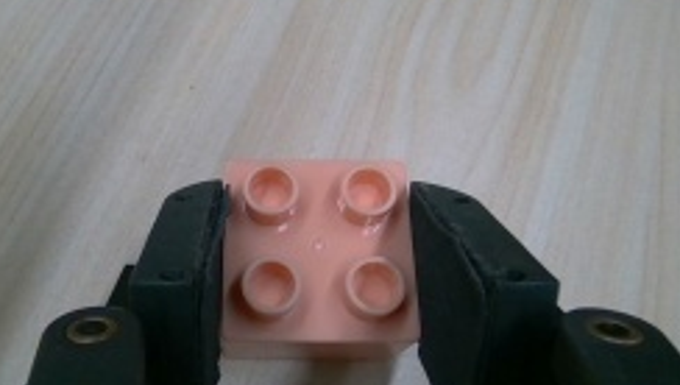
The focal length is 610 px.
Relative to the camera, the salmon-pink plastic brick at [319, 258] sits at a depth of 9.7 centimetres.
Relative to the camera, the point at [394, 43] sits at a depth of 14.7 centimetres.
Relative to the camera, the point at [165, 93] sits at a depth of 12.8 centimetres.
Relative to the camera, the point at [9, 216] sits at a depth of 10.9 centimetres.
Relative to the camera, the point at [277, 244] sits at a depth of 9.7 centimetres.
